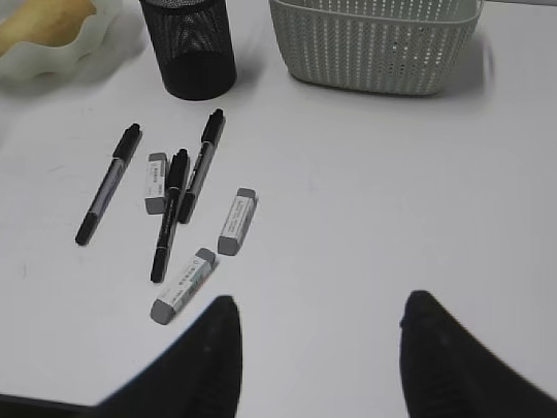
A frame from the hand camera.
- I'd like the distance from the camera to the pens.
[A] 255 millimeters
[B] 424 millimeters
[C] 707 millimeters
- [B]
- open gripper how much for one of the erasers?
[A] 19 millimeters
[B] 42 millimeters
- [A]
